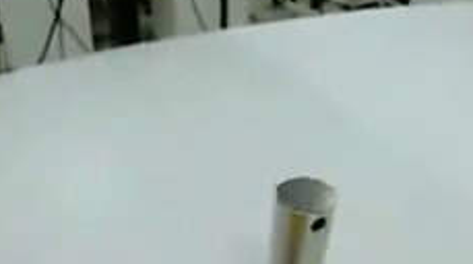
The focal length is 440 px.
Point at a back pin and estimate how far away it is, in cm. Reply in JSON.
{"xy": [300, 238], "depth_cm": 13.1}
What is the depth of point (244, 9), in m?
2.104
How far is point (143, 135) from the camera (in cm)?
30.1
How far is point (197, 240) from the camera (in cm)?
20.7
